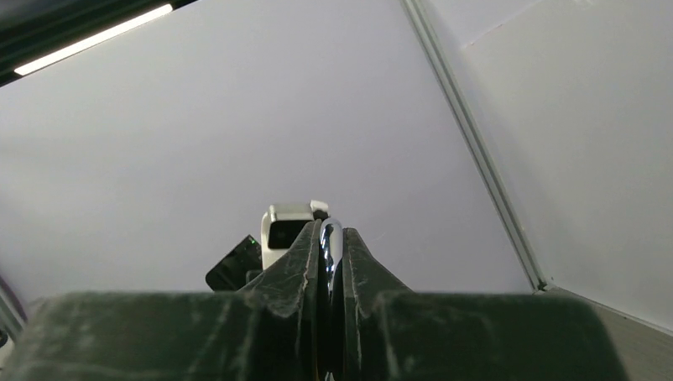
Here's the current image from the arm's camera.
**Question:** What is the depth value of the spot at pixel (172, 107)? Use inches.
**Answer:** roughly 29.8 in

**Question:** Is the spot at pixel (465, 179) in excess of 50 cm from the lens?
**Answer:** yes

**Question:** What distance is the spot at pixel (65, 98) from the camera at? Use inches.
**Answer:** roughly 28.5 in

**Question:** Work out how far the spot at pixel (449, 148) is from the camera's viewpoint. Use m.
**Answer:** roughly 0.865 m

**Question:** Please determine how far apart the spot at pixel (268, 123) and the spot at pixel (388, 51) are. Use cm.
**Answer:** roughly 31.8 cm

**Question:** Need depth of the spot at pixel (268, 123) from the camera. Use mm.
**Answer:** roughly 792 mm

